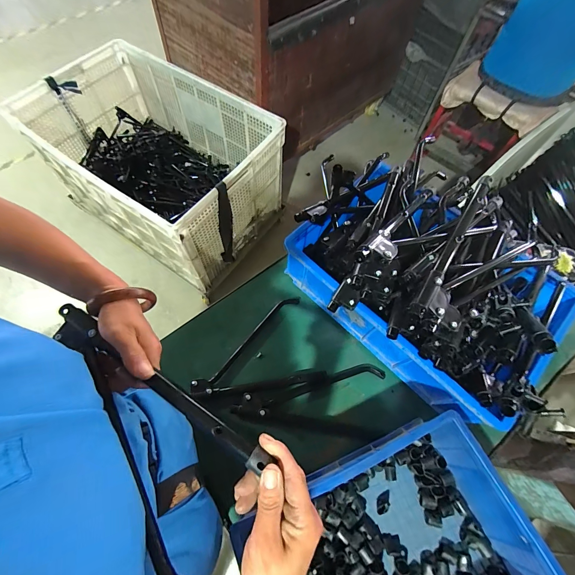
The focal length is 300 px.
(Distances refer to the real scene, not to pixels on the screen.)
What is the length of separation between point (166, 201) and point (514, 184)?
1.916 metres

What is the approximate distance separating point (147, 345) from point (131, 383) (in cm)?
4.6

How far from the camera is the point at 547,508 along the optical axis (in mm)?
871

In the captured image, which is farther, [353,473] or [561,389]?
[561,389]

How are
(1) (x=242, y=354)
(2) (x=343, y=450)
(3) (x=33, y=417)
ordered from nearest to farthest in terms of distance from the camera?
(3) (x=33, y=417), (2) (x=343, y=450), (1) (x=242, y=354)

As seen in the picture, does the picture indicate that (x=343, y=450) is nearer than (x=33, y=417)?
No

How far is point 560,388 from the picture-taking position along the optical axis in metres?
1.560

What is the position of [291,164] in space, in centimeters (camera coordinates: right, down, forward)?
(2.2, -77.8, 189.9)

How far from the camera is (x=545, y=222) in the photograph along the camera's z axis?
1468mm

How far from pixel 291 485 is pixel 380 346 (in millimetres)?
447

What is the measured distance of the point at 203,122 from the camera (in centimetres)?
160.3

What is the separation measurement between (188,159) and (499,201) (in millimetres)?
1635

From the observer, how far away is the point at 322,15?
124.1 centimetres

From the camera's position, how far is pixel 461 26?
167.6cm

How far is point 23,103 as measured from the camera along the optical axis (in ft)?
4.404

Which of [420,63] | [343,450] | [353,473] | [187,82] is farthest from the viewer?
[420,63]

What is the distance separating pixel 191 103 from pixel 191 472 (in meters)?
1.684

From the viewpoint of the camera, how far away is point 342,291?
1.889 ft

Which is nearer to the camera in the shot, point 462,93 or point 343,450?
point 343,450

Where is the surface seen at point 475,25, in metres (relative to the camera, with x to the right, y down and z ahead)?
(0.956, -1.341, 1.582)

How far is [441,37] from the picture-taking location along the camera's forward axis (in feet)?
5.736

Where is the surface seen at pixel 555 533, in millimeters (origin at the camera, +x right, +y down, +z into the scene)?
(1037, 956, 1202)

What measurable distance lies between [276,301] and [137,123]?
174.6cm
